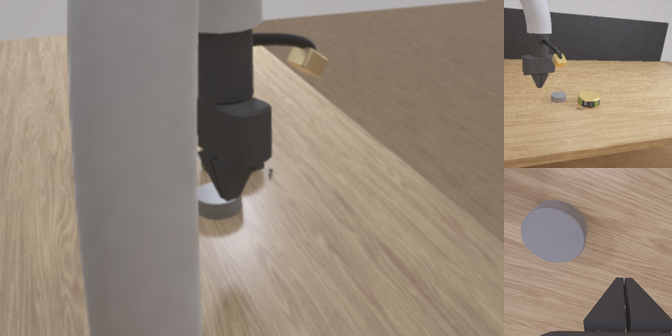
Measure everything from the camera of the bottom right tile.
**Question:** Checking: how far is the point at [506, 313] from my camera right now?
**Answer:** It's about 0.288 meters away.

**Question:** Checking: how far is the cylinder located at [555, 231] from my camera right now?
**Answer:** It's about 0.172 meters away.

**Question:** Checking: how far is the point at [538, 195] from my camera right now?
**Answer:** It's about 0.178 meters away.

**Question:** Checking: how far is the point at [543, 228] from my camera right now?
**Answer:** It's about 0.172 meters away.

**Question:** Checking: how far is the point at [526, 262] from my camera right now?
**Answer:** It's about 0.227 meters away.

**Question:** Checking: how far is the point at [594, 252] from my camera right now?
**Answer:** It's about 0.208 meters away.

